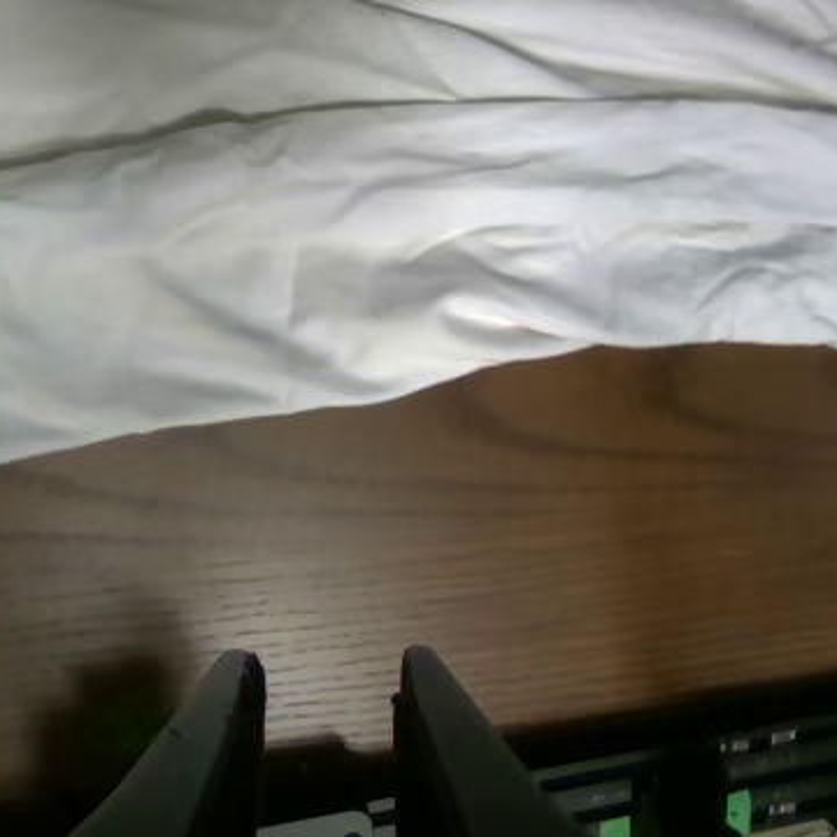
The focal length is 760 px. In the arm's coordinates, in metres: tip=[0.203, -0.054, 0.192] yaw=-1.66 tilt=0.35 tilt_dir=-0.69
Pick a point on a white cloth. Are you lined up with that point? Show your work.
White cloth: at (315, 256)
Going straight down, the gripper lands at: (205, 424)
Gap right in the picture ≈ 0.042 m
Gap up in the picture ≈ 0.063 m
Picture right, in the arm's axes = (cos(yaw), sin(yaw)) = (cos(-1.66), sin(-1.66)) = (-0.089, -0.996)
Picture up, in the arm's axes = (-sin(yaw), cos(yaw)) = (0.996, -0.089)
Move = gap right × picture right + gap up × picture up = 0.042 × (-0.089, -0.996) + 0.063 × (0.996, -0.089) = (0.059, -0.047) m
Goal = tip + move = (0.203, -0.054) + (0.059, -0.047) = (0.262, -0.101) m
Length of the move = √(0.059² + (-0.047)²) = 0.075 m
Lined up (within 0.02 m)? 0.075 ≥ 0.02, so no
